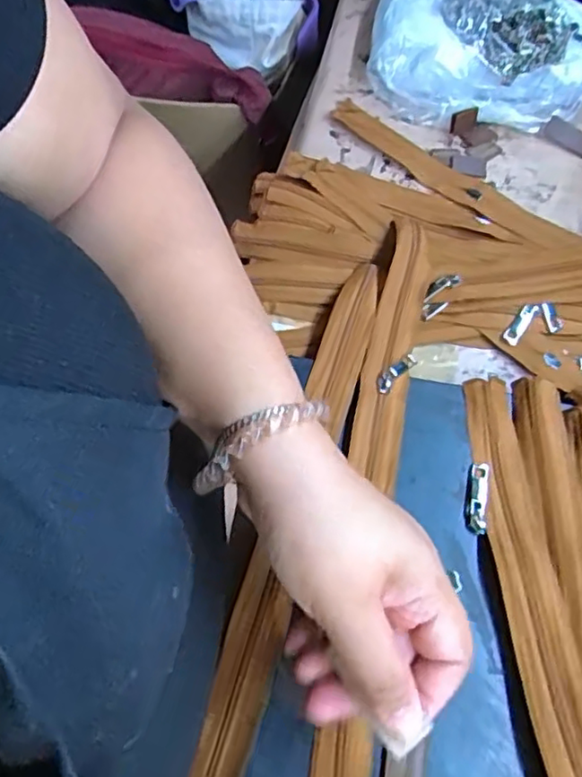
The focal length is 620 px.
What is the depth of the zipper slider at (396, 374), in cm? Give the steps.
Edges: (412, 354), (377, 390)
Physical size: about 3.3 cm
Size in the image = sqrt((412 - 377)^2 + (390 - 354)^2) = 50 px
Distance = focal length * physical size / size in the image = 620 * 3.3 / 50 = 40.9 cm
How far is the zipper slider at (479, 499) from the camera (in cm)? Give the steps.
Edges: (479, 463), (475, 535)
Physical size: about 4.3 cm
Size in the image = sqrt((479 - 475)^2 + (535 - 463)^2) = 72 px
Distance = focal length * physical size / size in the image = 620 * 4.3 / 72 = 37.0 cm
